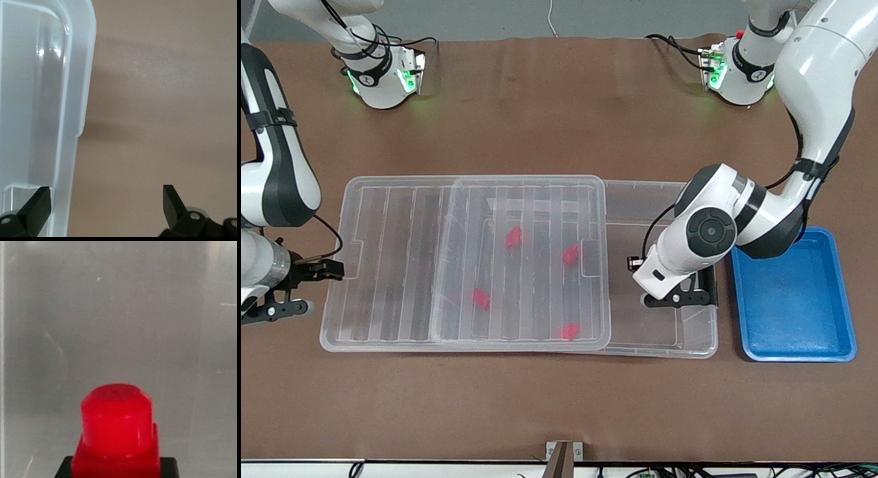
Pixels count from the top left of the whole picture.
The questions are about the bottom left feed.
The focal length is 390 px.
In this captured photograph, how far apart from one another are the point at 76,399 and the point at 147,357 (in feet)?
0.191

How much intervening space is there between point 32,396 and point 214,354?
0.131 meters

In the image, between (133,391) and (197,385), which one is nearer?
(133,391)

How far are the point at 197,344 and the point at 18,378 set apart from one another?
0.126 m

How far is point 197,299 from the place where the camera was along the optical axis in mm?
250

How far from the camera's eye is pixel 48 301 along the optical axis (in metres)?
0.253

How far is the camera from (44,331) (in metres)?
0.260

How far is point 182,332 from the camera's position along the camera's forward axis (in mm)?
257

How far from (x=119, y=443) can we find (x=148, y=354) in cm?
13.7

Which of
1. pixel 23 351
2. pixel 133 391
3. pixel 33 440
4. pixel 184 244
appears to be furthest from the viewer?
pixel 33 440

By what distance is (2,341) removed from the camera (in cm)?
26.4

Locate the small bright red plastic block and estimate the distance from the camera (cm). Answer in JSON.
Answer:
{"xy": [114, 473], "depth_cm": 13.1}

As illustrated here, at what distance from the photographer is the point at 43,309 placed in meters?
0.255

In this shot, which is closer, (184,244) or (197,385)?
(184,244)

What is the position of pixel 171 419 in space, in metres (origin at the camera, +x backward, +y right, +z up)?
(-0.278, 0.038, -0.043)

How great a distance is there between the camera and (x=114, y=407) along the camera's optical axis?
13.2cm

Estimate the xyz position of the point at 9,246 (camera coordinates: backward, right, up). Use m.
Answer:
(-0.243, -0.068, 0.071)

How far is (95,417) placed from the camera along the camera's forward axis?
132 millimetres
